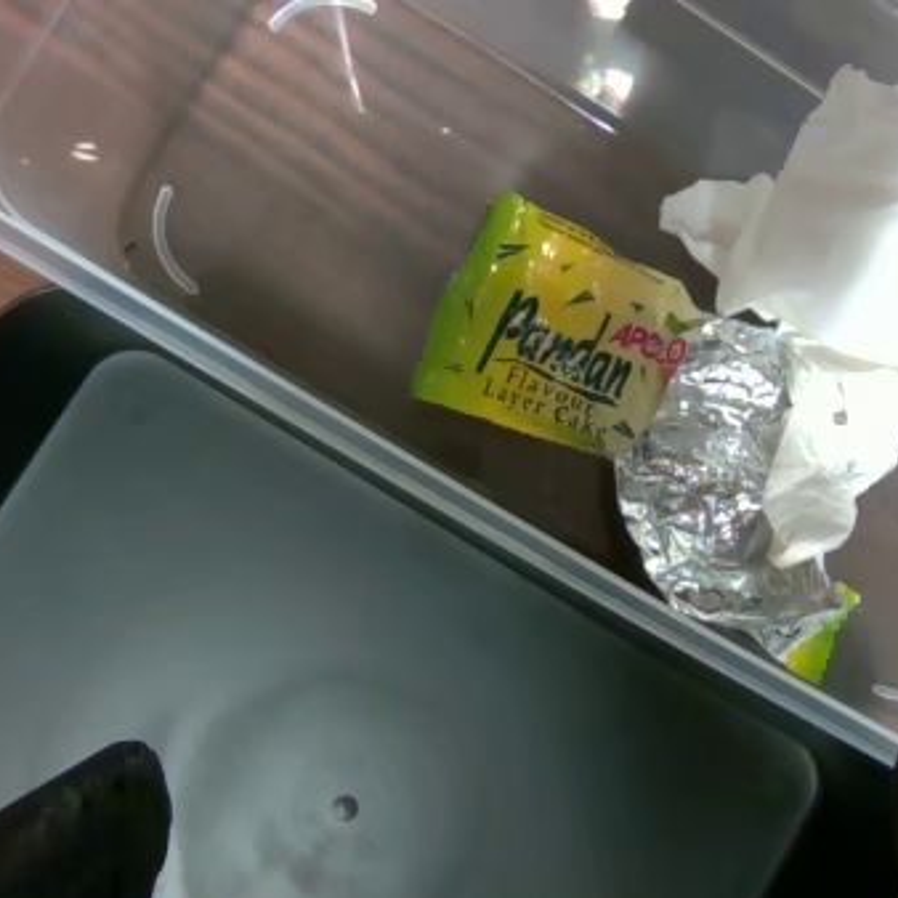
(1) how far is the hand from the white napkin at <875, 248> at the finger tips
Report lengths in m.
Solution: 0.157 m
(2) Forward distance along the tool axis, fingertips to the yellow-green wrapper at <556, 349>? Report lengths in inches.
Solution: 5.8 in
